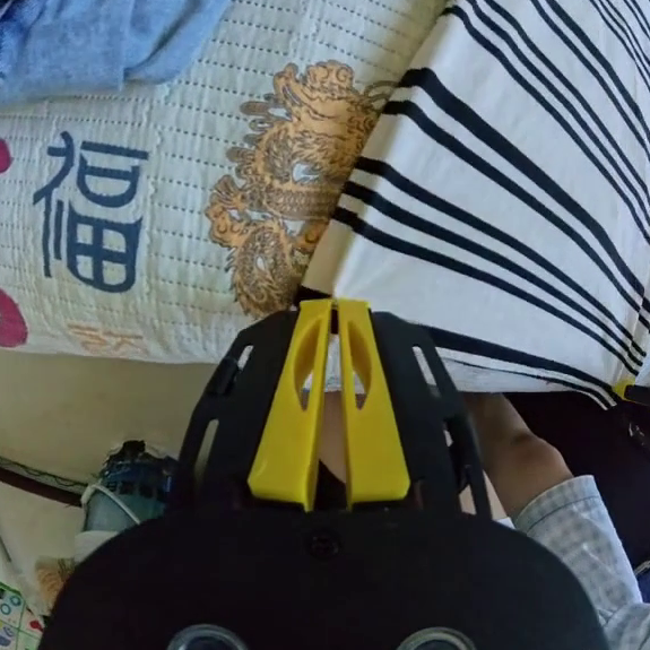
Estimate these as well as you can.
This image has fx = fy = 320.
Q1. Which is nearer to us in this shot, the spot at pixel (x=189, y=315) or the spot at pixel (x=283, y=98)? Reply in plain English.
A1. I'd say the spot at pixel (x=283, y=98).

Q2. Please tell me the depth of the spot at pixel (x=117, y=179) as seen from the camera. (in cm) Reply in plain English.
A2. Around 15 cm.

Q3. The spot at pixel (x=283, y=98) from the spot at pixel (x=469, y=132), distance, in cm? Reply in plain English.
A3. 13 cm or so.

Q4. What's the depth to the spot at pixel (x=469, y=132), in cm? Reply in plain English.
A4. It's about 18 cm away.

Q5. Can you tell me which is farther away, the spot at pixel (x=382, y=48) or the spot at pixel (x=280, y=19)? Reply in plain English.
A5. The spot at pixel (x=382, y=48) is further away.

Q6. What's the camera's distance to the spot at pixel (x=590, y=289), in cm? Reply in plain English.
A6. Its depth is about 28 cm.

